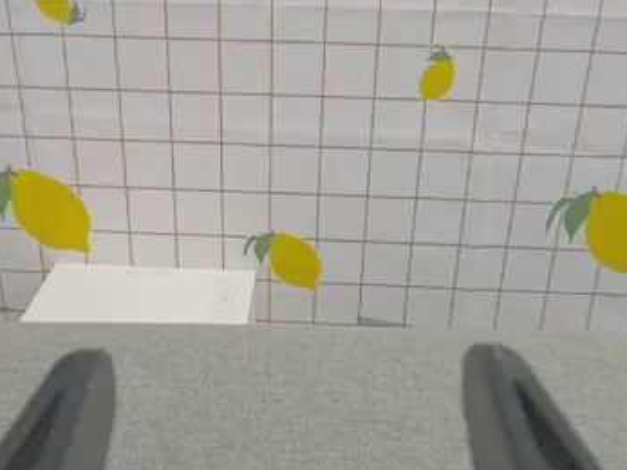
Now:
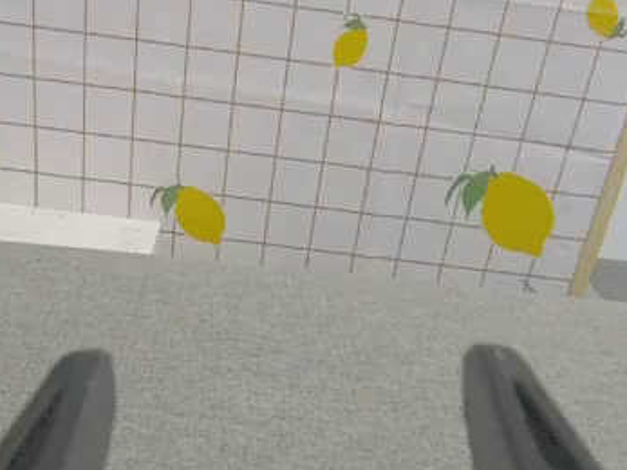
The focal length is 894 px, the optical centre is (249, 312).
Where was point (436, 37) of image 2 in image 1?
[526, 60]
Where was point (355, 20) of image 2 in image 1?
[440, 52]
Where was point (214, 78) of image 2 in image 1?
[300, 124]
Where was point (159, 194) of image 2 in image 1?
[253, 243]
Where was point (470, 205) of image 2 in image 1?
[573, 228]
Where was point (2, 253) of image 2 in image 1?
[121, 340]
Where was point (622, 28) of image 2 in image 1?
out of view
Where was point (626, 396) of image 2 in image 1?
out of view
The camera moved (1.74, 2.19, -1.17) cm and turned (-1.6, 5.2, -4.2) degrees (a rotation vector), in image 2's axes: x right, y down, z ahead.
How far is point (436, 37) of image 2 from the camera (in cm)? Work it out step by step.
In image 1: (526, 60)
Lens distortion: small
Without the rotation = (526, 60) rotated by (1.6, -5.2, 4.2) degrees = (459, 57)
Shift in x = 459 - 436 = 23 px
Pixels from centre = 459 - 249 = 210 px
Depth = (focal length × move right - pixels from centre × move ahead) / shift = (894 × 1.74 - 210 × (-1.17)) / 23 = (1555.56 - (-245.7)) / 23 = 1801.26 / 23 = 78.3 cm
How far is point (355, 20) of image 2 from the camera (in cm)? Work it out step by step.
In image 1: (440, 52)
Lens distortion: small
Without the rotation = (440, 52) rotated by (1.6, -5.2, 4.2) degrees = (377, 41)
Shift in x = 377 - 355 = 22 px
Pixels from centre = 377 - 249 = 128 px
Depth = (focal length × move right - pixels from centre × move ahead) / shift = (894 × 1.74 - 128 × (-1.17)) / 22 = (1555.56 - (-149.76)) / 22 = 1705.32 / 22 = 77.5 cm
